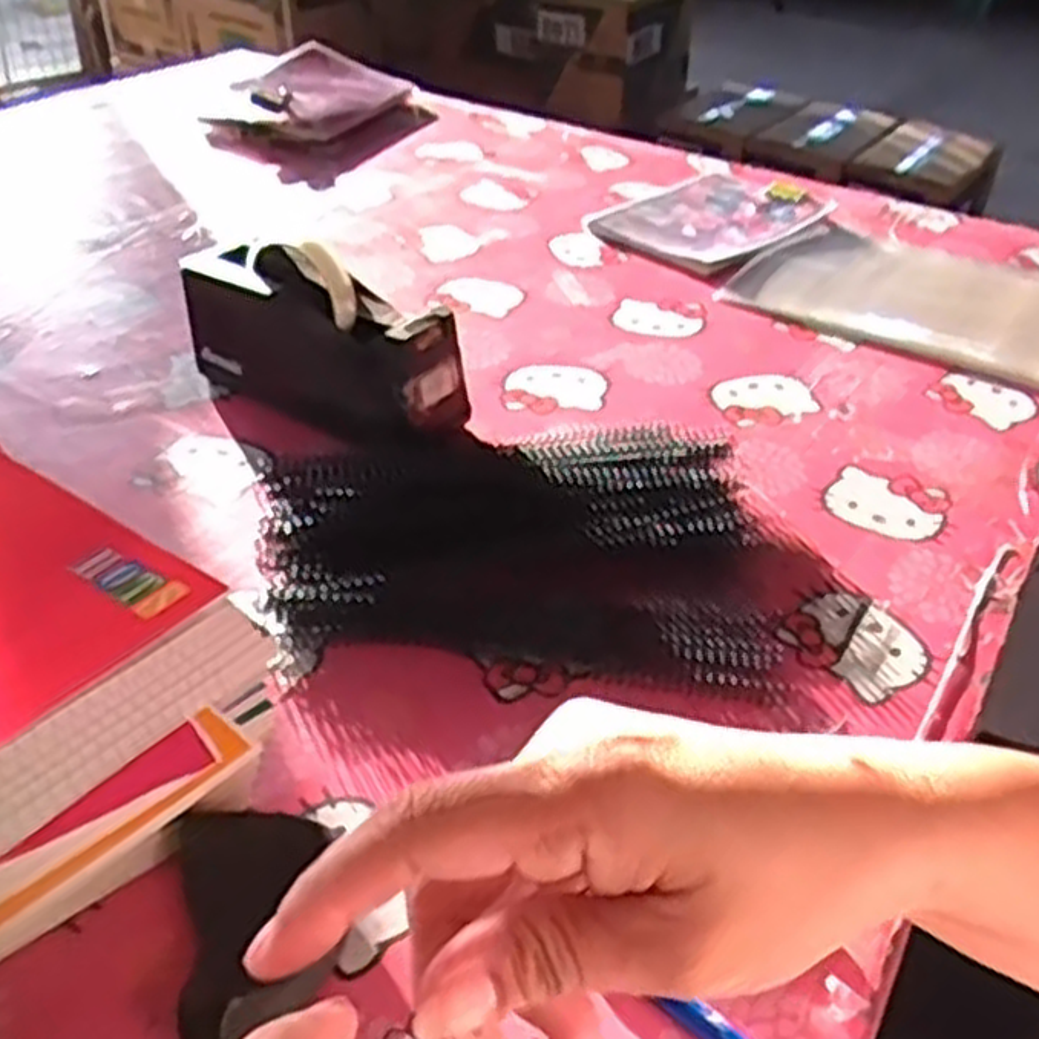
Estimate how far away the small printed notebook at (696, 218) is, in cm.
108.4
